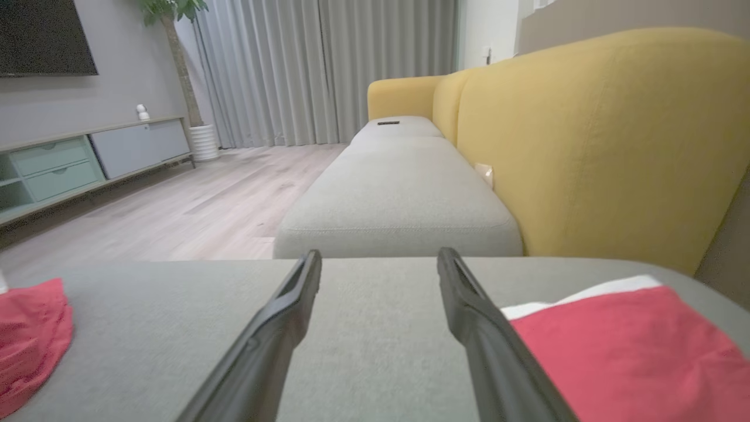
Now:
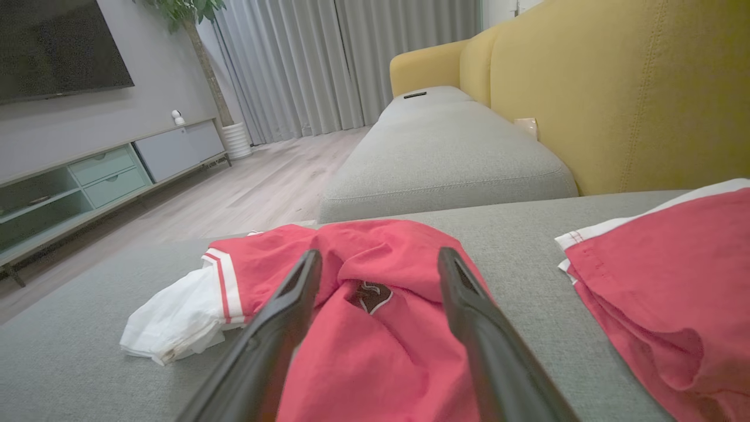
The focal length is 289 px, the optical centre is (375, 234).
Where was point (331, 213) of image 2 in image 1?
[288, 243]
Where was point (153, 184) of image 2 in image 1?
[106, 180]
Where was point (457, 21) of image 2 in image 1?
[436, 51]
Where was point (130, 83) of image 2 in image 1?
[94, 72]
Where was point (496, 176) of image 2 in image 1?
[449, 223]
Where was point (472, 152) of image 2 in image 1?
[430, 196]
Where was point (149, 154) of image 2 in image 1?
[105, 148]
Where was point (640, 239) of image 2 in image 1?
[549, 328]
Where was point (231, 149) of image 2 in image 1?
[197, 151]
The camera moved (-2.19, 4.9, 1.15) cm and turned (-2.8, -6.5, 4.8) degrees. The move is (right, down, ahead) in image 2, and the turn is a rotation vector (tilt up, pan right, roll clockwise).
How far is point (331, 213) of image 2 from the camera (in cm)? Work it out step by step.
Same point in image 1: (288, 243)
Lens distortion: small
Corrected for the turn = (288, 243) rotated by (2.8, 6.5, -4.8) degrees = (323, 235)
Parallax in y = 235 − 213 = 22 px
Pixels from centre = 235 − 234 = 1 px
Depth = (focal length × move down − pixels from centre × move ahead) ÷ parallax = (289 × 4.9 − 1 × 1.15) ÷ 22 = (1416.1 − 1.15) ÷ 22 = 1414.95 ÷ 22 = 64.3 cm
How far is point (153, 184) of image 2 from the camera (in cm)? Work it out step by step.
Same point in image 1: (106, 180)
Lens distortion: too large to triangulate
Depth ≈ 213.6 cm
